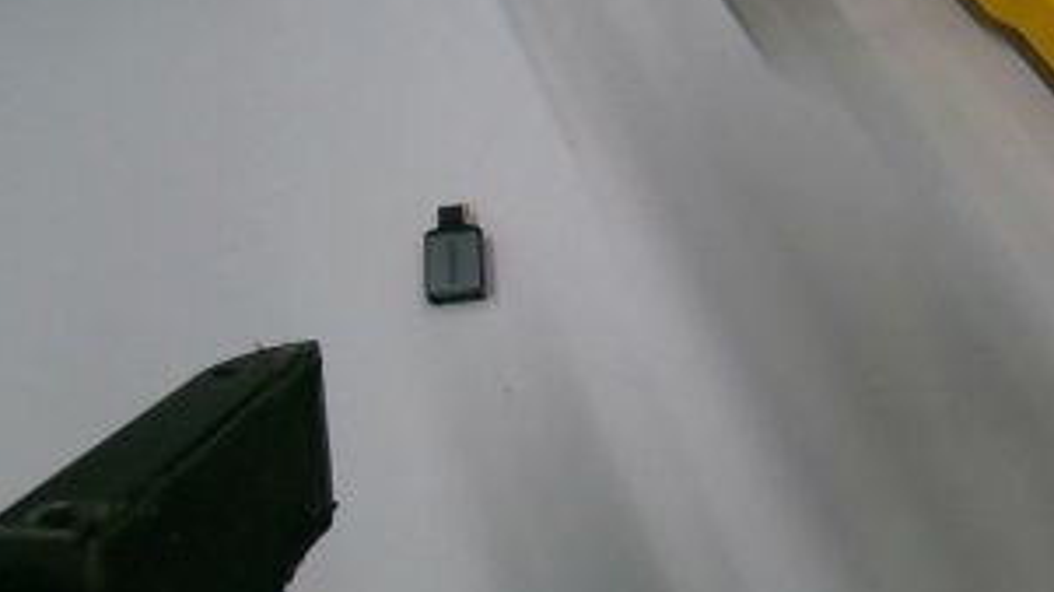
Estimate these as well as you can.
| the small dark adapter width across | 1.4 cm |
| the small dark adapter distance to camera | 19.1 cm |
